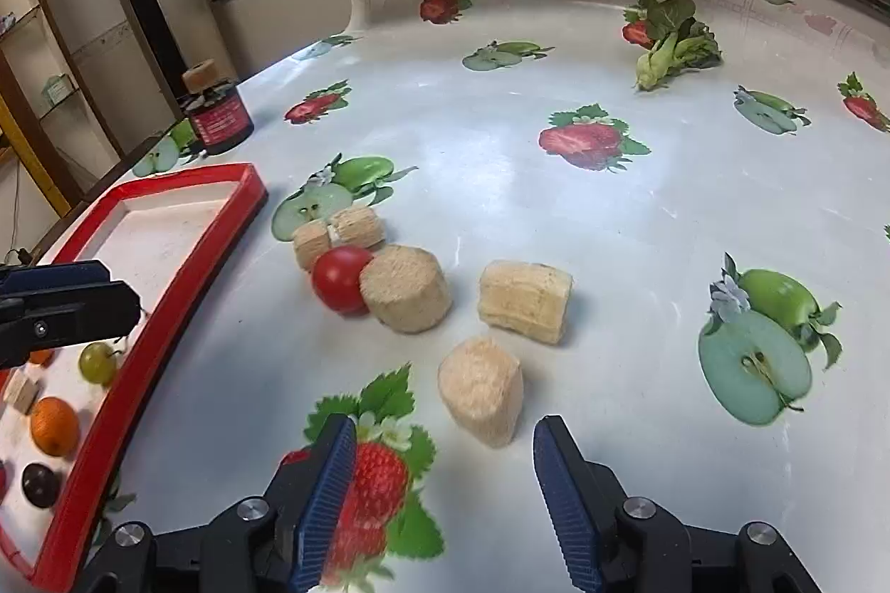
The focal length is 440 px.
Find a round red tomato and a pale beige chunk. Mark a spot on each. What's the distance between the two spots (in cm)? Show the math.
Round red tomato: at (337, 270), depth: about 19.7 cm
Pale beige chunk: at (357, 225), depth: about 22.3 cm
Gap across the image: about 2.6 cm
Depth gap = 22.3 - 19.7 = 2.6 cm
Distance = sqrt(gap across the image^2 + depth gap^2) = sqrt(2.6^2 + 2.6^2) = 3.7 cm
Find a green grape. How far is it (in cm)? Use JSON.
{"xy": [96, 360], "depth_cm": 20.0}
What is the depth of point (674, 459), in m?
0.141
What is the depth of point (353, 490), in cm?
15.8
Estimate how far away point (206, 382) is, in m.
0.202
